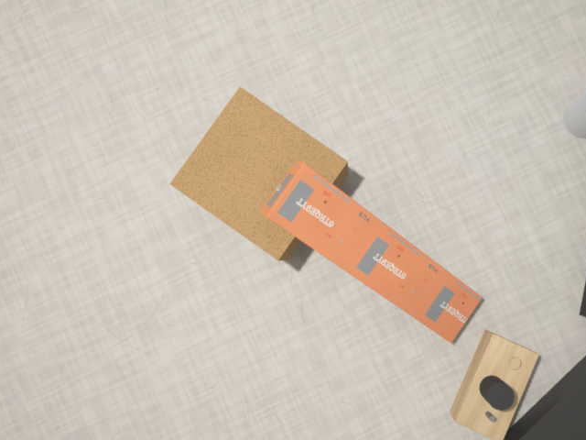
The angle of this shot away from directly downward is 7°.
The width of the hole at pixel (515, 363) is 1.1 centimeters.
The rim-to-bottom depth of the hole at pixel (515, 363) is 0.3 centimeters.
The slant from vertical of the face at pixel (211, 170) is 90°.
